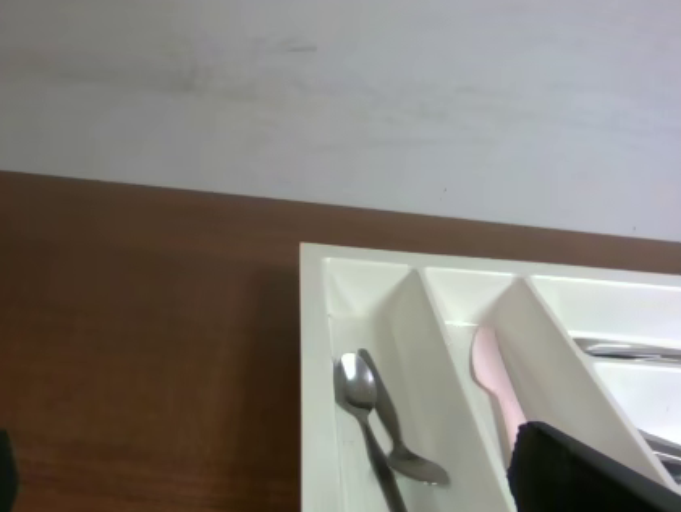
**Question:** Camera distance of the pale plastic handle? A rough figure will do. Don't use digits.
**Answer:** Three hundred eighty-two millimetres

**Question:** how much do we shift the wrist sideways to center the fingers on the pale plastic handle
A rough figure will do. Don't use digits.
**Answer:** Right one hundred fifty-nine millimetres

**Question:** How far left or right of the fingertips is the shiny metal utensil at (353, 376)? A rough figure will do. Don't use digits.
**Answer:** Right fifty-seven millimetres

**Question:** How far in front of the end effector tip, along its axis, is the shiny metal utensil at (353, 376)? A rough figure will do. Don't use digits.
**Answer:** Two hundred twelve millimetres

